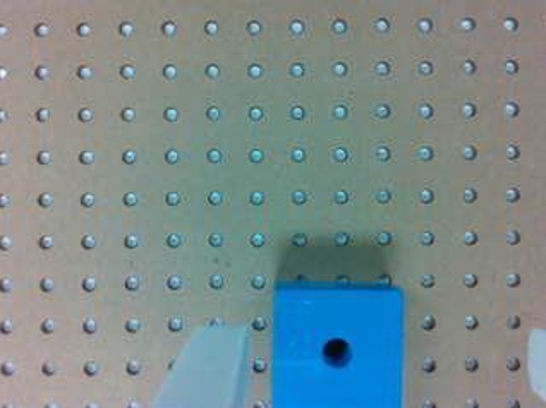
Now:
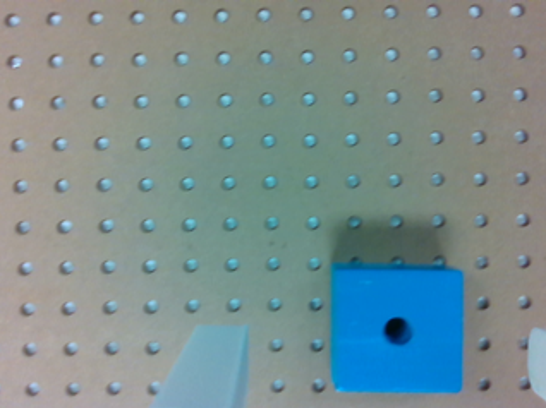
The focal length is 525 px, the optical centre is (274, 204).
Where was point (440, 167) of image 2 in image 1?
[387, 183]
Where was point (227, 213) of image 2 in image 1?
[170, 229]
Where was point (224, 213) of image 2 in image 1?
[167, 229]
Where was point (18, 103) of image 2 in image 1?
out of view
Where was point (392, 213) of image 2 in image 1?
[338, 230]
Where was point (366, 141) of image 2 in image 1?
[313, 156]
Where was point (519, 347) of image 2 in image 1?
[465, 368]
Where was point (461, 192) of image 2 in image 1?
[408, 210]
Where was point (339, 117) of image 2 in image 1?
[285, 132]
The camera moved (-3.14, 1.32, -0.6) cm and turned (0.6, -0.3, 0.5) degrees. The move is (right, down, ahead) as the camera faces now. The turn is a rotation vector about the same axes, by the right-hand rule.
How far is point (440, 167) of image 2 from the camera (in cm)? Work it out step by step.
Same point in image 1: (387, 183)
Lens distortion: small
Corrected for the turn = (387, 183) rotated by (-0.6, 0.3, -0.5) degrees = (390, 187)
Shift in x = 390 - 440 = -50 px
Pixels from centre = 390 - 274 = 116 px
Depth = (focal length * move right - pixels from centre * move ahead) / shift = (525 * (-3.14) - 116 * (-0.6)) / (-50) = (-1648.5 - (-69.6)) / (-50) = -1578.9 / (-50) = 31.6 cm
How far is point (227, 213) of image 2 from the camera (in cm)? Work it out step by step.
Same point in image 1: (170, 229)
Lens distortion: small
Corrected for the turn = (170, 229) rotated by (-0.6, 0.3, -0.5) degrees = (173, 235)
Shift in x = 173 - 227 = -54 px
Pixels from centre = 173 - 274 = -101 px
Depth = (focal length * move right - pixels from centre * move ahead) / shift = (525 * (-3.14) - (-101) * (-0.6)) / (-54) = (-1648.5 - 60.6) / (-54) = -1709.1 / (-54) = 31.6 cm
